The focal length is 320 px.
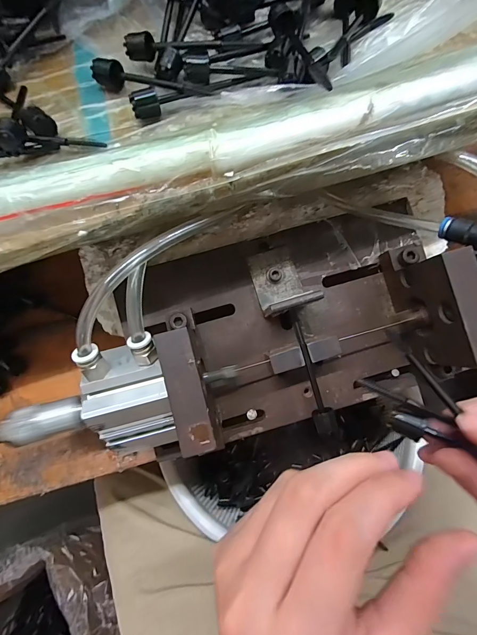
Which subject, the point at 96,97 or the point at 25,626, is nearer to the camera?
the point at 96,97

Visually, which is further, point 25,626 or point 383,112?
point 25,626

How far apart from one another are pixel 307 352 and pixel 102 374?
0.13 metres

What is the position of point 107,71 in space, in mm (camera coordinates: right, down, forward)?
(-81, -152, 201)

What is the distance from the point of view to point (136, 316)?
186mm

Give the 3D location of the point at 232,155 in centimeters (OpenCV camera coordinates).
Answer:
(-0.3, -8.5, 16.9)

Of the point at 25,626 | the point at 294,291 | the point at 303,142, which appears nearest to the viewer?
the point at 303,142

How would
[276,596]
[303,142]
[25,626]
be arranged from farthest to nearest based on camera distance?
[25,626], [303,142], [276,596]

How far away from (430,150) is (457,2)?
64 mm

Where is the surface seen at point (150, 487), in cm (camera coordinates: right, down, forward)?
(-11.4, 22.0, 41.9)

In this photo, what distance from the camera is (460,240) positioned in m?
0.20

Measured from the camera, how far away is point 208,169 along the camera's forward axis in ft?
0.57

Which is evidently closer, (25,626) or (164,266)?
(164,266)

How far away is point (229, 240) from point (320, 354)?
12.3 centimetres

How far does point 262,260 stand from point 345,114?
0.11 meters

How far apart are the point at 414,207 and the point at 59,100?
0.29 meters

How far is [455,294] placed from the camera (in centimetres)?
18.9

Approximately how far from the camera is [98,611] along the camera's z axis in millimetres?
445

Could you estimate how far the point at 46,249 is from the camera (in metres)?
0.17

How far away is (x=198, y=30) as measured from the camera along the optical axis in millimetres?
234

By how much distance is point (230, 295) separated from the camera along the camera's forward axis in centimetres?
25.7

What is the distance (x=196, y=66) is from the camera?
0.19 metres

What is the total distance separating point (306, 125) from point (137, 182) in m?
0.10
